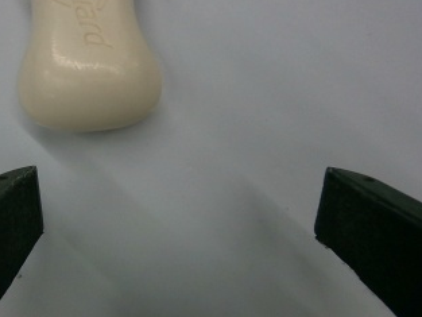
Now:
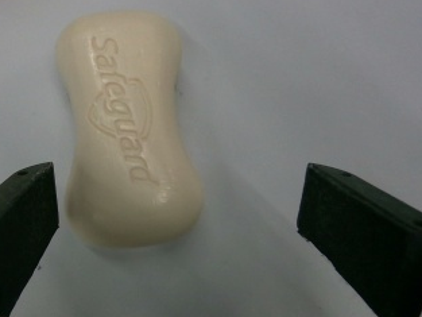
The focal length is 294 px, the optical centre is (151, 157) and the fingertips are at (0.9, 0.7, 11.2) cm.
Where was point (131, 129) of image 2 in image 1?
[86, 1]
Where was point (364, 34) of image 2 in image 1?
out of view
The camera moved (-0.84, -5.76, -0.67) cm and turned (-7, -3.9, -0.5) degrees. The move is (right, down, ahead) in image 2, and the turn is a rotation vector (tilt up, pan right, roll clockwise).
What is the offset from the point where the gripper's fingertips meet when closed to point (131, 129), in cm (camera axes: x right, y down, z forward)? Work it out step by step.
Same point in image 1: (86, 1)
Lens distortion: small
With the camera's turn undone = (86, 1) rotated by (7, 3.9, 0.5) degrees = (104, -47)
Parallax in y = -47 - 129 = -176 px
Pixels from centre = -47 - 157 = -204 px
Depth = (focal length × move down - pixels from centre × move ahead) / parallax = (294 × (-5.76) - (-204) × (-0.67)) / (-176) = (-1693.44 - 136.68) / (-176) = -1830.12 / (-176) = 10.4 cm
Right of the camera = (x - centre x) × depth / focal length = (131 - 151) × 10.4 / 294 = -0.7 cm
Down from the camera = (y - centre y) × depth / focal length = (129 - 157) × 10.4 / 294 = -1.0 cm
Offset = (right, down, depth) - fingertips = (-0.7, -1.0, 10.4) - (0.9, 0.7, 11.2) = (-1.6, -1.7, -0.8) cm
If I closed now, would that point be between the fingertips? no
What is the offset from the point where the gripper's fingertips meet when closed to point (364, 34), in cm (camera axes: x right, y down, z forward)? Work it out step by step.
Same point in image 1: out of view, so can't triangulate
Estimated depth ≈ 14.5 cm
Right of the camera = (x - centre x) × depth / focal length = (364 - 151) × 14.5 / 294 = 10.5 cm
Down from the camera = (y - centre y) × depth / focal length = (34 - 157) × 14.5 / 294 = -6.1 cm
Offset = (right, down, depth) - fingertips = (10.5, -6.1, 14.5) - (0.9, 0.7, 11.2) = (9.6, -6.8, 3.3) cm
If I closed now, would that point be between the fingertips? no
